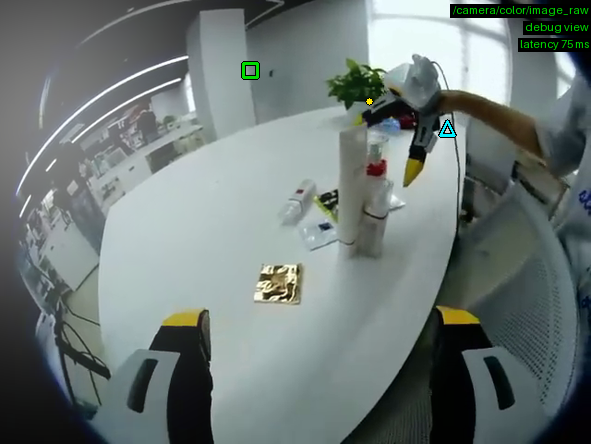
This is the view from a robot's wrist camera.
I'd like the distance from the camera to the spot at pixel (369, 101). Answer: around 80.7 cm
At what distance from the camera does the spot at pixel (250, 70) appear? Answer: around 234.5 cm
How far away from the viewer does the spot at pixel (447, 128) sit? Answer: around 102.6 cm
